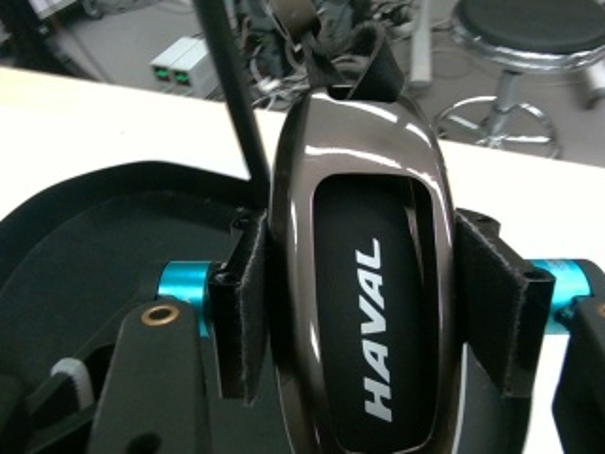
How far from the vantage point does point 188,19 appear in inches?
78.38

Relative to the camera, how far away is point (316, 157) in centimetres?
9.0

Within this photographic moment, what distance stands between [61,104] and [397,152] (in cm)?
43.5

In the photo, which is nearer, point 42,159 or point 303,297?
point 303,297

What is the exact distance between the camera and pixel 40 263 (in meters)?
0.264

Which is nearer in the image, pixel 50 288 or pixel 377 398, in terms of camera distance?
pixel 377 398

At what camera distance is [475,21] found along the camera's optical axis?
2.666ft

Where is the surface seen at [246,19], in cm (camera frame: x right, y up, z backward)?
(-19.3, 72.2, -143.4)

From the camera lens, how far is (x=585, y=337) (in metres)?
0.063

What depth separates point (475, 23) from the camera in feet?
2.648

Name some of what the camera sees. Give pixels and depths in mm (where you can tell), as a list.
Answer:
- dark strap [333, 57]
- glossy dark key fob [362, 284]: 88 mm

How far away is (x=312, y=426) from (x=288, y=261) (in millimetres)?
32

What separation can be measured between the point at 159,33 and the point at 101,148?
186.2cm

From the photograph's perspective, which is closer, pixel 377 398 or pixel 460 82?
pixel 377 398

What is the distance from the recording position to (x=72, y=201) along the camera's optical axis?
0.906 feet

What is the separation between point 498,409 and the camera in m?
0.176

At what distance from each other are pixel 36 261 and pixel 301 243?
0.247 m

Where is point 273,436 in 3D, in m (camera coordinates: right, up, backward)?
(-0.013, -0.094, -0.185)
